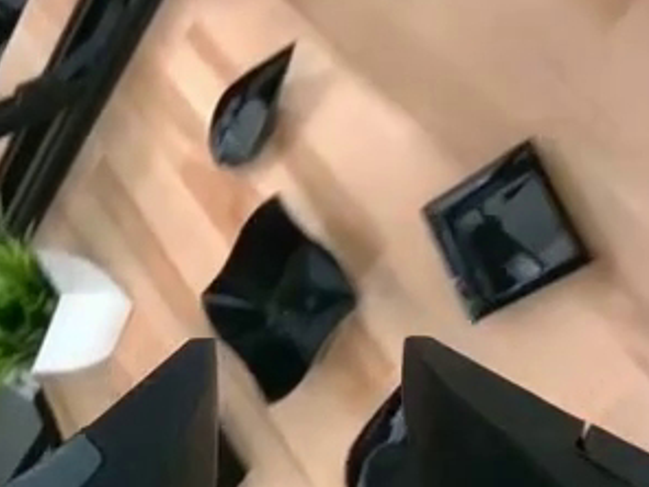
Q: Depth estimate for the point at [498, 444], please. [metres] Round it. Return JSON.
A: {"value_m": 0.08}
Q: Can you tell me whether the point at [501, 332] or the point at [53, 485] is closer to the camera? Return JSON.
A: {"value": "point at [53, 485]"}
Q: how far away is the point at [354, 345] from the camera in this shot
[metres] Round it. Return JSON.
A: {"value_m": 0.39}
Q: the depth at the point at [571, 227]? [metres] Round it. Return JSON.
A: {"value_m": 0.32}
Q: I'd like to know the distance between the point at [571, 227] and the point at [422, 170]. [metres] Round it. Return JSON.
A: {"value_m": 0.09}
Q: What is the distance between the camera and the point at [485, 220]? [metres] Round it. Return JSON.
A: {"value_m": 0.34}
